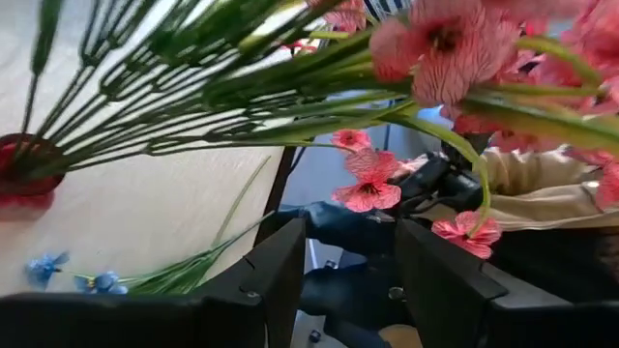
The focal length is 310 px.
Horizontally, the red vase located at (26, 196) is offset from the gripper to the left.
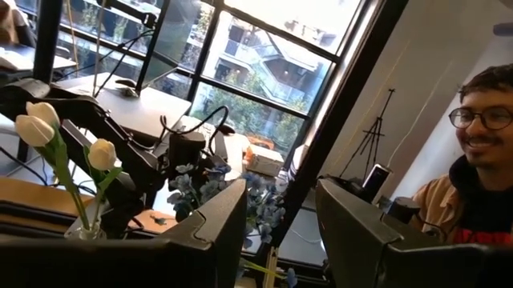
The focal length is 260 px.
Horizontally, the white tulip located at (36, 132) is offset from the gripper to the left.
